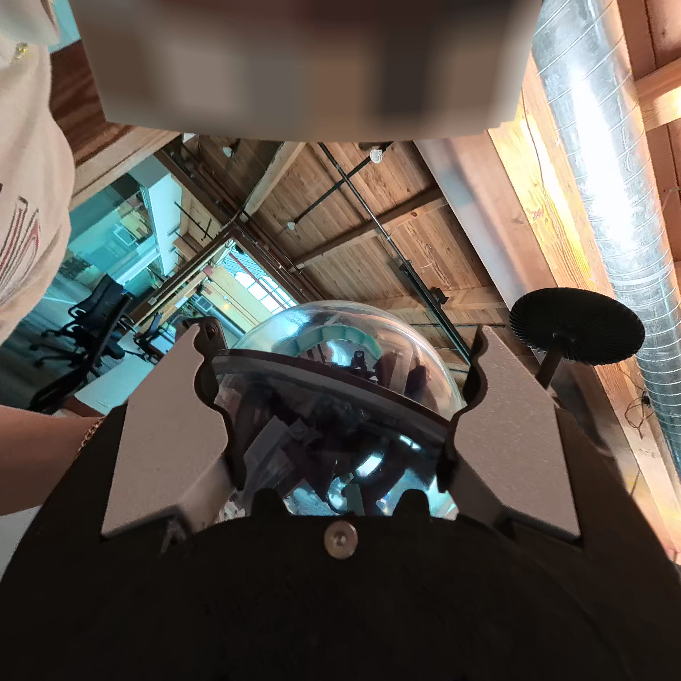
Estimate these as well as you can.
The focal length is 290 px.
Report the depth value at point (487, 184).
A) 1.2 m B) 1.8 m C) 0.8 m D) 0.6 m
B)

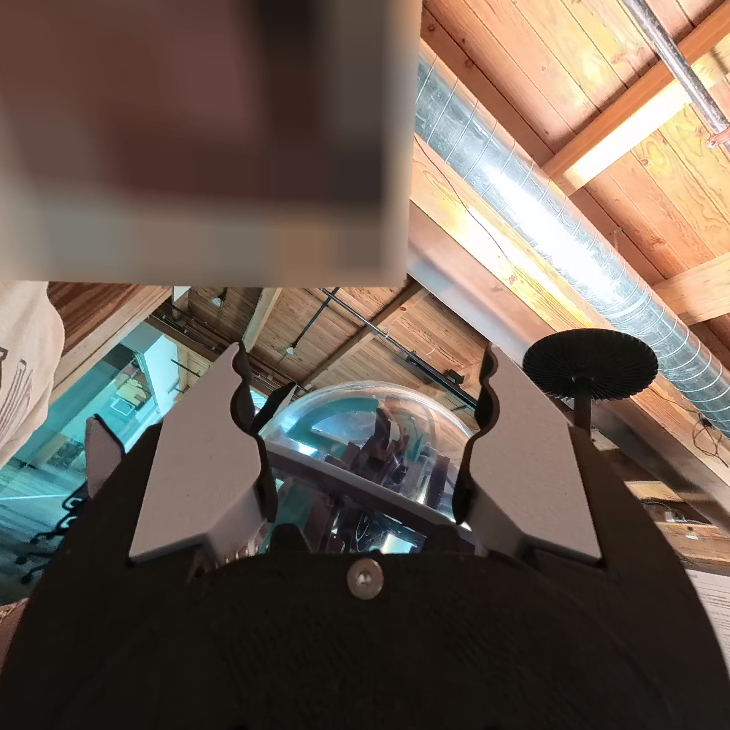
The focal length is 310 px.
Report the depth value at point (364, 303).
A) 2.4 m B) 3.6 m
B)

